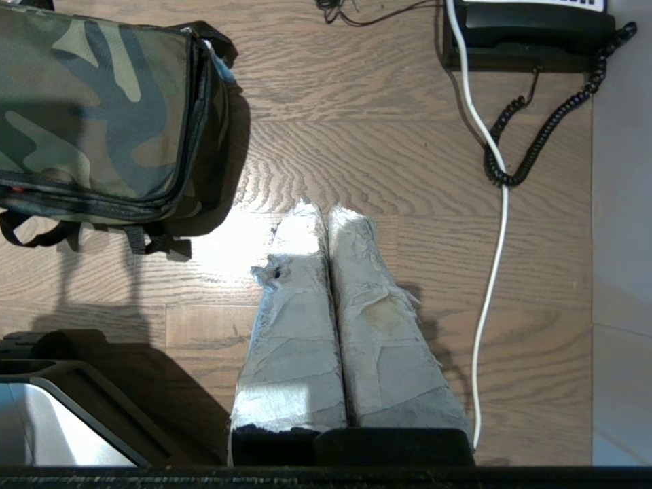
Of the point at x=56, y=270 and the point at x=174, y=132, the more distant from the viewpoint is the point at x=56, y=270.
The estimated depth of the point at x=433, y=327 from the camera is 63.8 cm.
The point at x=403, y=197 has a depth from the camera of 64.5 cm.
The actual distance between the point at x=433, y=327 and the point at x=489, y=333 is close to 8.0 cm.
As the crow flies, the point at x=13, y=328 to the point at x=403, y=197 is 59.7 cm.
